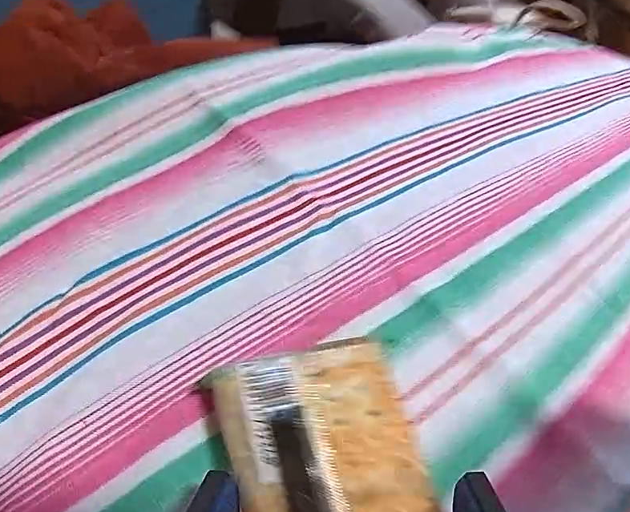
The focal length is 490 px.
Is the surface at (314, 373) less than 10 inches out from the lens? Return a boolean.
true
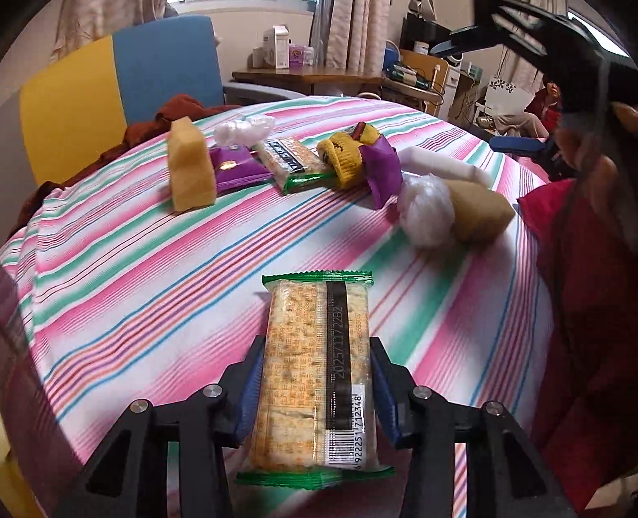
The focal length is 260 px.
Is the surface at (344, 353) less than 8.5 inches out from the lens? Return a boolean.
true
